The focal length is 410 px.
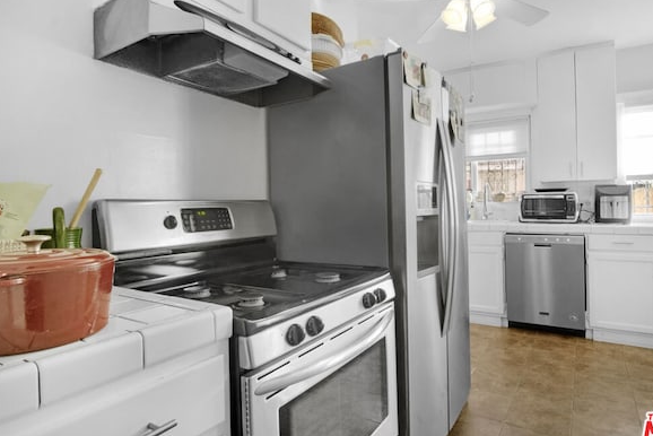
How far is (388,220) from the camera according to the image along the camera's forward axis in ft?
5.16

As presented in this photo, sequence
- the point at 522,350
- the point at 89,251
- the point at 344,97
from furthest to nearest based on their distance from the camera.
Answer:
the point at 522,350 > the point at 344,97 > the point at 89,251

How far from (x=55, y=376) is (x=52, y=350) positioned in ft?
0.15

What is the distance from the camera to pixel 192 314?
0.79 metres

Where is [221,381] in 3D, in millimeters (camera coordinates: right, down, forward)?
(-212, 332, 845)

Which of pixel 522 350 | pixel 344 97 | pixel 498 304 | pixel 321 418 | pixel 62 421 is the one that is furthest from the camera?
pixel 498 304

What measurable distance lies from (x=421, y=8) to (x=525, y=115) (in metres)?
1.80

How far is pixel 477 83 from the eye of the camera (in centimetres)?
417

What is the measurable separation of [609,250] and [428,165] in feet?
7.71

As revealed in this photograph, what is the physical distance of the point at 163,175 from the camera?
1.47 metres

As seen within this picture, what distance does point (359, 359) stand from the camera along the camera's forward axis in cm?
127

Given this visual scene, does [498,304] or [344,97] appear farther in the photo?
[498,304]

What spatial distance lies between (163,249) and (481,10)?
217cm

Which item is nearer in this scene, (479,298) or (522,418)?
(522,418)

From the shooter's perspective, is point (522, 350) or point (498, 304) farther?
point (498, 304)

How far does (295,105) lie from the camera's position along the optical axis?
1.82 metres

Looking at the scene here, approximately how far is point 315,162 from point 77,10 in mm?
959

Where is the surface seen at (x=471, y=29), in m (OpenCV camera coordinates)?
(1.12, -1.45, 3.09)

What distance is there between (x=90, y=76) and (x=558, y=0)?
307 centimetres

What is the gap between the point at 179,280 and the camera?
1407mm

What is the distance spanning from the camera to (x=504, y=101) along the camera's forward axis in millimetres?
4010

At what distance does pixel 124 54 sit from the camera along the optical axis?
1.30 metres

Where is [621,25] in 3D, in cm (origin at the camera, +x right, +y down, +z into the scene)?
(243, -158, 326)
